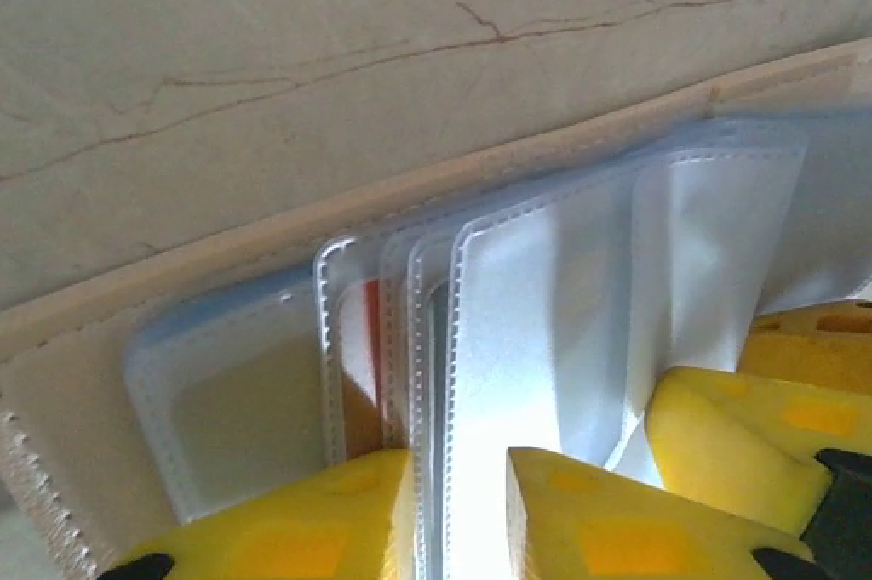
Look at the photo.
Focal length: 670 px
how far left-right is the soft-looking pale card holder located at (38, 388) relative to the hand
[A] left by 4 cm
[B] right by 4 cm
A
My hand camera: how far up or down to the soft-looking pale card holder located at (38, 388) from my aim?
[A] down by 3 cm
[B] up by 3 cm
B
